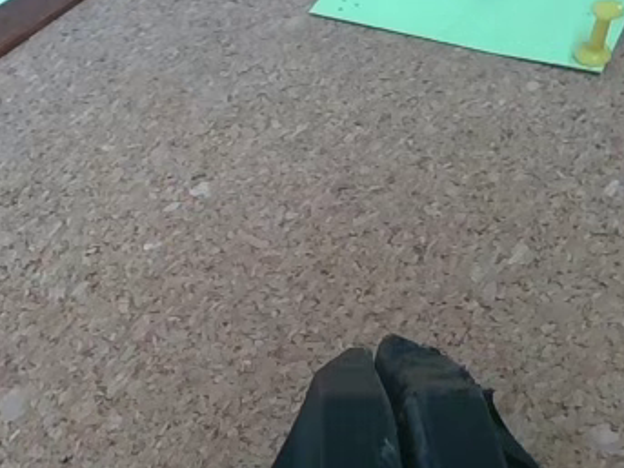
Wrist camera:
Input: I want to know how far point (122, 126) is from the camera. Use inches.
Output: ~6.3 inches.
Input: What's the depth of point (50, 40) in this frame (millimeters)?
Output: ~193 millimeters.
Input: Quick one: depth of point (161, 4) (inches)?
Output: ~7.9 inches.
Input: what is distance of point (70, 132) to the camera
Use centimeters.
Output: ~16.1 centimeters.
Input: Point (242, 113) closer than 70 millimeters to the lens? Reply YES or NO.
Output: NO.
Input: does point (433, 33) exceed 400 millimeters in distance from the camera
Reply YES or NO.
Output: NO.
